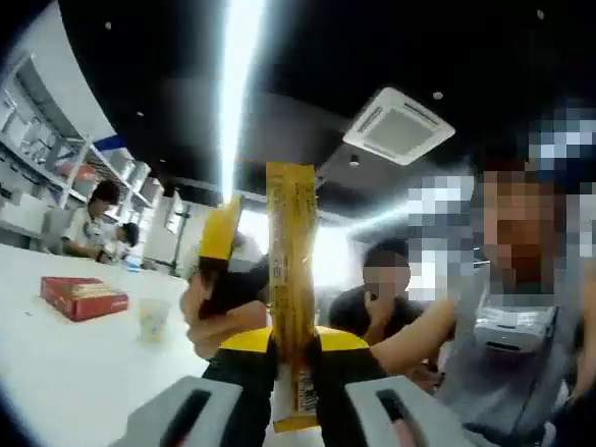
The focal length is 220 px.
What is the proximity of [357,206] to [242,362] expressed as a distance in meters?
4.663

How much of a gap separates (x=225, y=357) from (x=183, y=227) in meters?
2.282

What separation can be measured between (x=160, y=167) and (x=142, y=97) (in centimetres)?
218.0

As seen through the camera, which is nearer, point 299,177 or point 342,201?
point 299,177

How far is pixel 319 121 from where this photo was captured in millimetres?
2360

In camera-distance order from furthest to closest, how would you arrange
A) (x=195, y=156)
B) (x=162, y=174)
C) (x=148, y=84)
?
(x=162, y=174), (x=195, y=156), (x=148, y=84)

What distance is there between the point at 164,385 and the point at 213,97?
2.655 metres

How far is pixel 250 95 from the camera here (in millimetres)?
2085

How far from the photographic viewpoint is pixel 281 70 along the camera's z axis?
66.84 inches

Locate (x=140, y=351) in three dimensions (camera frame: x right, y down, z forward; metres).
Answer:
(-0.281, 0.223, 0.250)

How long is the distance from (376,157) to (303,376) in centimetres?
309.7

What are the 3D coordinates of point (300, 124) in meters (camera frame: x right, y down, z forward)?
(0.021, -1.231, 2.486)

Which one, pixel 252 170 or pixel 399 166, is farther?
pixel 252 170

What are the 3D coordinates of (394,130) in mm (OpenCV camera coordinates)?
(997, -969, 1924)

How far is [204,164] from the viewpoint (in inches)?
144.57

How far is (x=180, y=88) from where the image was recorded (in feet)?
6.171

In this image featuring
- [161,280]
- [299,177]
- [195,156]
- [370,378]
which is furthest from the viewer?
[195,156]

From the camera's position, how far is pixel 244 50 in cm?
131.5

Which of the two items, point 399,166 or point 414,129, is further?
point 399,166

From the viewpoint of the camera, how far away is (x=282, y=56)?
1.519 metres

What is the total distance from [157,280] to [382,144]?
8.138 feet

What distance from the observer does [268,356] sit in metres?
0.082

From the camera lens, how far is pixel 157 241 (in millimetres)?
4055
